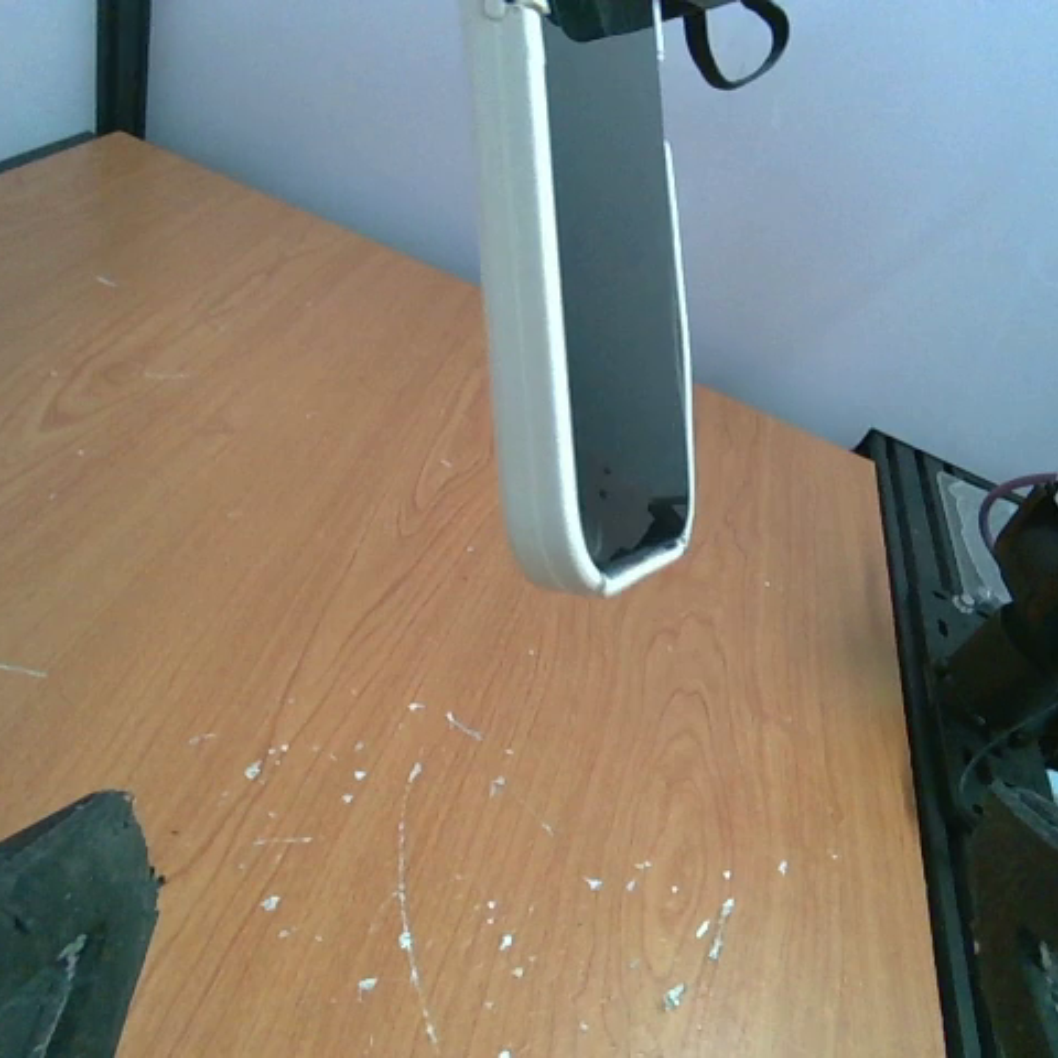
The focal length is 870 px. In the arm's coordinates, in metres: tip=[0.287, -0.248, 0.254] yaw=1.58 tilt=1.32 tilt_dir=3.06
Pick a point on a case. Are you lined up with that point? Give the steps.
Case: at (585, 311)
Going straight down, the gripper lands: below the image
Error right in the image ≈ 0.000 m
Error up in the image ≈ 0.097 m
Image right, in the arm's axes = (cos(yaw), sin(yaw)) = (cos(1.58), sin(1.58)) = (-0.009, 1.000)
Image up, in the arm's axes = (-sin(yaw), cos(yaw)) = (-1.000, -0.009)
Move = error right × image right + error up × image up = 0.000 × (-0.009, 1.000) + 0.097 × (-1.000, -0.009) = (-0.097, -0.001) m
Goal = tip + move = (0.287, -0.248) + (-0.097, -0.001) = (0.190, -0.249) m
Length of the move = √((-0.097)² + (-0.001)²) = 0.097 m
Lined up (within 0.02 m)? 0.097 ≥ 0.02, so no
